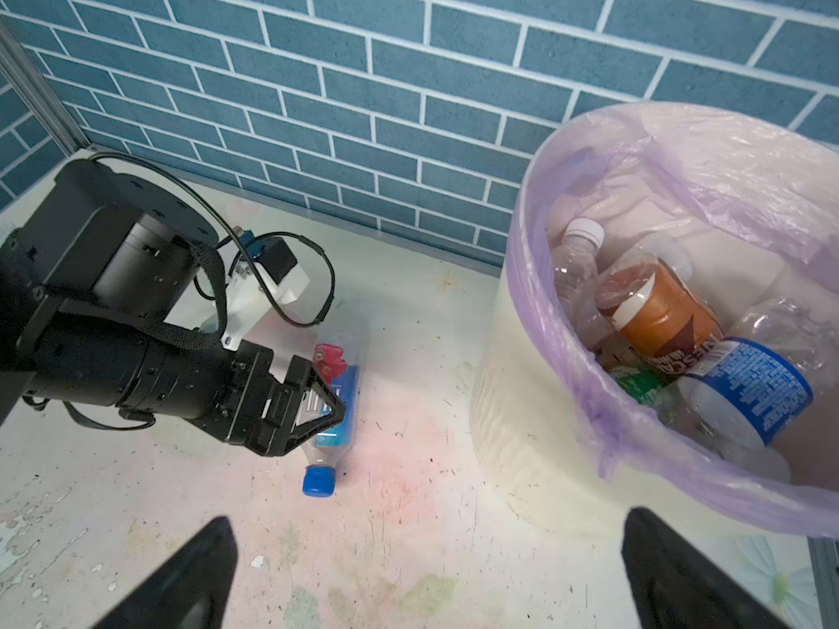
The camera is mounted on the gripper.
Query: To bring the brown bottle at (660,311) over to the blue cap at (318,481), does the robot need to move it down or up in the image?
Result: down
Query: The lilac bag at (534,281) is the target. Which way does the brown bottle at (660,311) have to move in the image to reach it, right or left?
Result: left
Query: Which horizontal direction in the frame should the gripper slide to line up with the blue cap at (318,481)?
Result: left
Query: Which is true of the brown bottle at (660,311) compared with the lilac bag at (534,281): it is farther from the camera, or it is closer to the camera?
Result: farther
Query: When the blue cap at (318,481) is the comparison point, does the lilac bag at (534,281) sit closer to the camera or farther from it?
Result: closer
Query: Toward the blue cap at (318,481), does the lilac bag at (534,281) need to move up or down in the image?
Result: down
